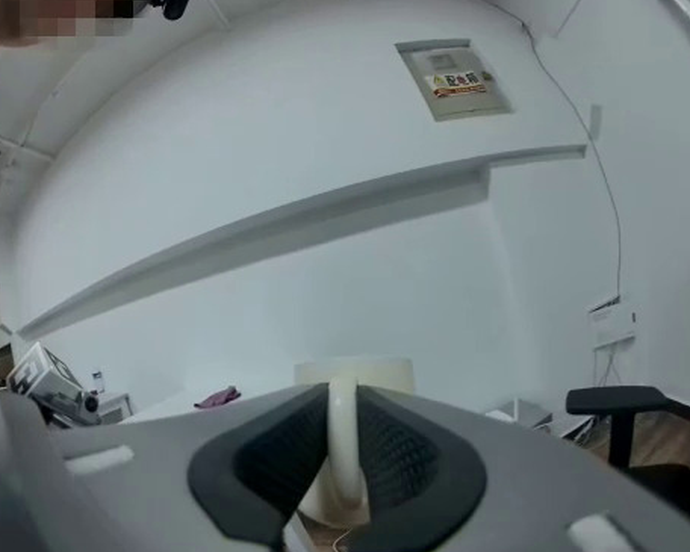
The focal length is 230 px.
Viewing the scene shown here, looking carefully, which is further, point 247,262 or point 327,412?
point 247,262

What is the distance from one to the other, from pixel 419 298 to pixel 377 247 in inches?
10.96

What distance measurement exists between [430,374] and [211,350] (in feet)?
3.389

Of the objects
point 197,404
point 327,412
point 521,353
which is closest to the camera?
point 327,412

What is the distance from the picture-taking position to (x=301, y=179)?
843 millimetres

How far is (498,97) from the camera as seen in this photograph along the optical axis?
79.0 cm

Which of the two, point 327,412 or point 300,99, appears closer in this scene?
point 327,412

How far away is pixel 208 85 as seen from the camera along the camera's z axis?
951 millimetres

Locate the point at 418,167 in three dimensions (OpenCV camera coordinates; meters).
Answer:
(0.279, -0.414, 0.795)

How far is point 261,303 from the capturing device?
98.6 cm

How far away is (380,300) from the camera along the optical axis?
3.061ft

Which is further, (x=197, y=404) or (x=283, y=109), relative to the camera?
(x=283, y=109)

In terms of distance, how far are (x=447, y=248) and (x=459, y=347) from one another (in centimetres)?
42.4

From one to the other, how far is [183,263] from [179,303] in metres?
0.208

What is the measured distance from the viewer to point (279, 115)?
0.879m

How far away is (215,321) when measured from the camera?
100.7 cm

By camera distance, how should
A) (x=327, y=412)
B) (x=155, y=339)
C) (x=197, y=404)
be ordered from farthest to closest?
(x=155, y=339) → (x=197, y=404) → (x=327, y=412)

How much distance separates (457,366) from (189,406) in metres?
1.150

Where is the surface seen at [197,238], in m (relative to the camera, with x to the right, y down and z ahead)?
(-0.655, -0.168, 0.903)

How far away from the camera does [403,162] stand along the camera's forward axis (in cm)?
80.2

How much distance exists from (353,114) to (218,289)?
1000mm

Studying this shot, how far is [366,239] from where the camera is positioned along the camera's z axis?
3.114 feet

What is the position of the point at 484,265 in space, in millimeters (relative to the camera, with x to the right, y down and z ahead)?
(605, -45, 895)
